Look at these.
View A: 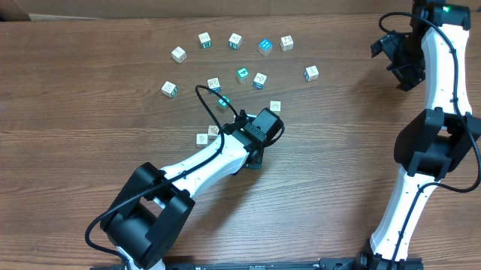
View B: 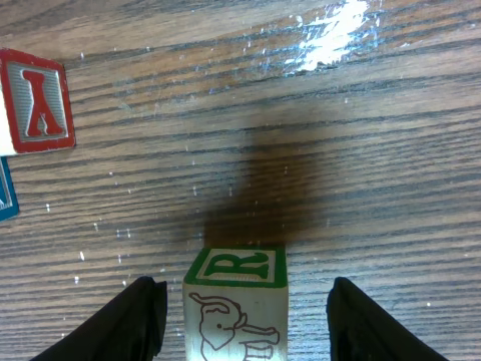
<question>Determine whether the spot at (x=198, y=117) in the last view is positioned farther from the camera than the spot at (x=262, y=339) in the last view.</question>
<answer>yes</answer>
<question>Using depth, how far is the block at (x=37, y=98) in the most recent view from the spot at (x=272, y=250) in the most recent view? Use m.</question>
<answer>approximately 0.090 m</answer>
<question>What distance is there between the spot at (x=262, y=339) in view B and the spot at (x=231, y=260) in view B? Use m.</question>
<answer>approximately 0.026 m</answer>
